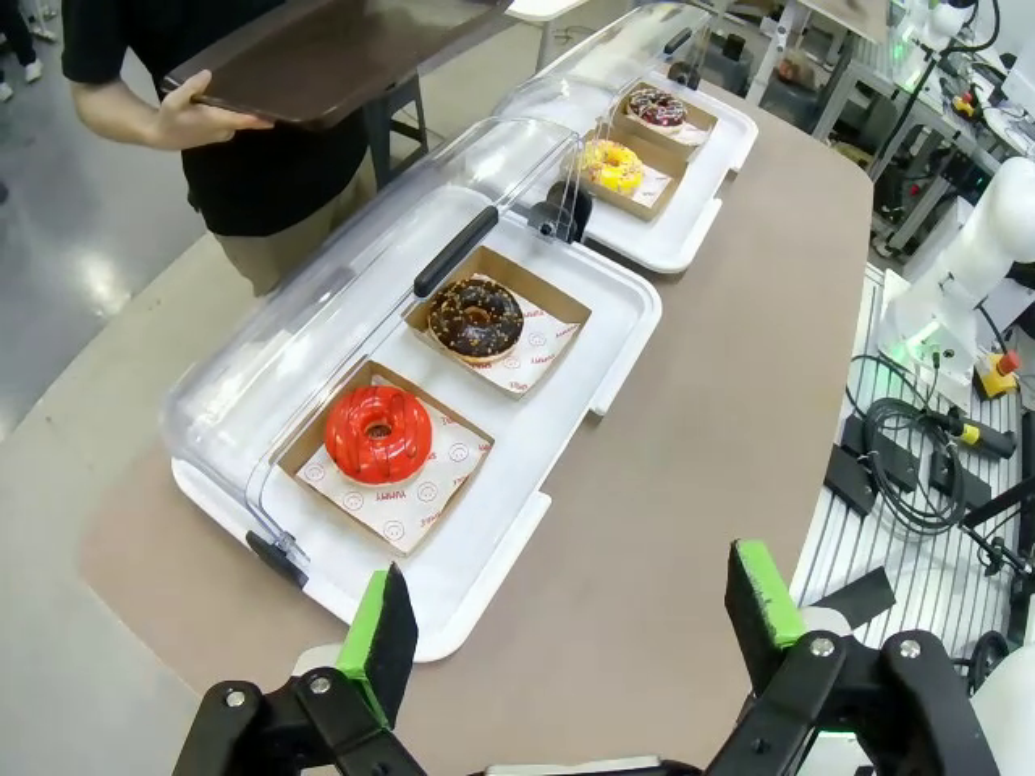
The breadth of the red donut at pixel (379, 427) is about 0.09 metres.
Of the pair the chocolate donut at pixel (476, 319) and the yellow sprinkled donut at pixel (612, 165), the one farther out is the yellow sprinkled donut.
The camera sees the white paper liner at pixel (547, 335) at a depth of 0.59 metres.
